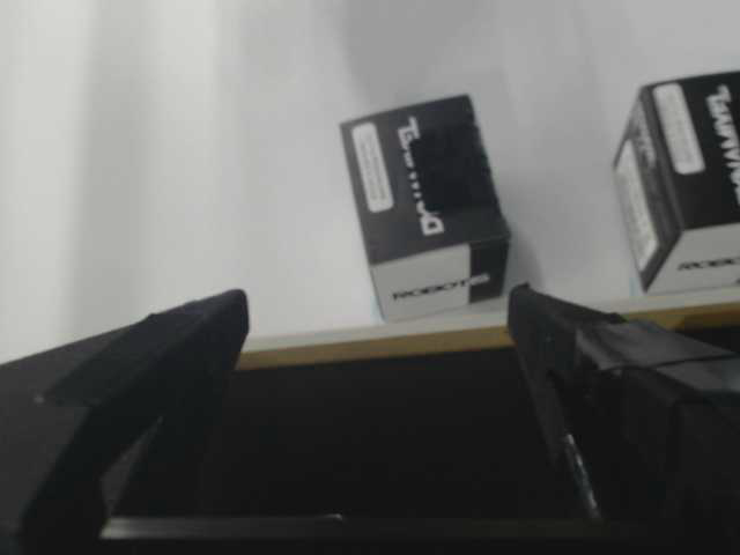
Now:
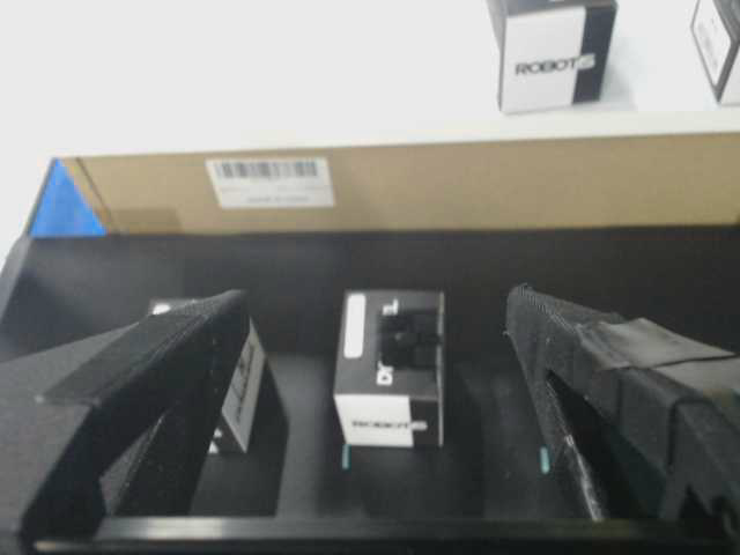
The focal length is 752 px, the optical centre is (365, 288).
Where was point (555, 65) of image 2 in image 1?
[442, 287]
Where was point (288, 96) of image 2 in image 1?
[130, 300]
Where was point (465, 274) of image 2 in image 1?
[375, 425]
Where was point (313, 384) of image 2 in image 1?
out of view
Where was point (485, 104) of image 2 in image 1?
[366, 305]
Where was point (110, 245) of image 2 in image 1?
out of view
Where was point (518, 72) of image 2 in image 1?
[397, 298]
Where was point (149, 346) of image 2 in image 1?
on the gripper
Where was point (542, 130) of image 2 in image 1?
[438, 329]
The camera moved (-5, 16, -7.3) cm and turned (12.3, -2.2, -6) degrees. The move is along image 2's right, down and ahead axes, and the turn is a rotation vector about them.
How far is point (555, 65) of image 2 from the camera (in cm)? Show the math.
In image 1: (442, 287)
Lens distortion: small
Corrected for the turn = (442, 287) rotated by (-12.3, 2.2, 6) degrees = (465, 461)
Parallax in y = 461 - 65 = 396 px
Pixels from centre = 461 - 288 = 173 px
Depth = (focal length * move down - pixels from centre * move ahead) / parallax = (752 * 16 - 173 * (-7.3)) / 396 = (12032 - (-1262.9)) / 396 = 13294.9 / 396 = 33.6 cm
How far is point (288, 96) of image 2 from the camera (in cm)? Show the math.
In image 1: (130, 300)
Lens distortion: small
Corrected for the turn = (130, 300) rotated by (-12.3, 2.2, 6) degrees = (148, 439)
Parallax in y = 439 - 96 = 343 px
Pixels from centre = 439 - 288 = 151 px
Depth = (focal length * move down - pixels from centre * move ahead) / parallax = (752 * 16 - 151 * (-7.3)) / 343 = (12032 - (-1102.3)) / 343 = 13134.3 / 343 = 38.3 cm
